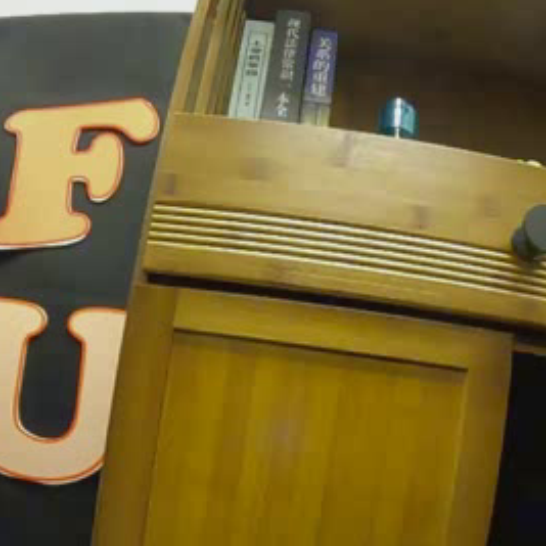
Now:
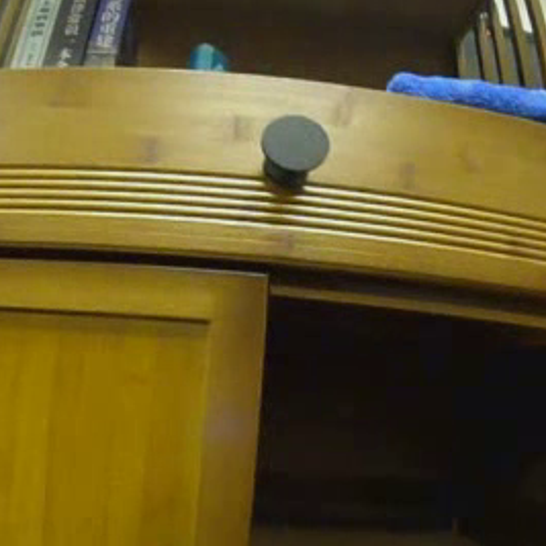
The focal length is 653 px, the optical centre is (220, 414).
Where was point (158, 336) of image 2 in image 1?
[424, 379]
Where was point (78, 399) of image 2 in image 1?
[357, 429]
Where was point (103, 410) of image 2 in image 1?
[377, 438]
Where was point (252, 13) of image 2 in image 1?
[424, 64]
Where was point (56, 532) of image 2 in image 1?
[326, 541]
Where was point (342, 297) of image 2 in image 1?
out of view
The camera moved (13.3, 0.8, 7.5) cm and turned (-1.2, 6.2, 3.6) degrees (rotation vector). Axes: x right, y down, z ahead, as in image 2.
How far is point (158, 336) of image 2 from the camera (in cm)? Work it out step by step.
Same point in image 1: (424, 379)
Lens distortion: too large to triangulate
Depth by eye ≈ 38.9 cm
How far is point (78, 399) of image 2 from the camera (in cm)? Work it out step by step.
Same point in image 1: (357, 429)
Lens distortion: small
Without the rotation = (357, 429) rotated by (1.2, -6.2, -3.6) degrees = (285, 409)
Parallax in x = 285 − 78 = 207 px
Pixels from centre = 285 − 220 = 65 px
Depth = (focal length × move right − pixels from centre × move ahead) ÷ parallax = (653 × 13.3 − 65 × 7.5) ÷ 207 = (8684.9 − 487.5) ÷ 207 = 8197.4 ÷ 207 = 39.6 cm
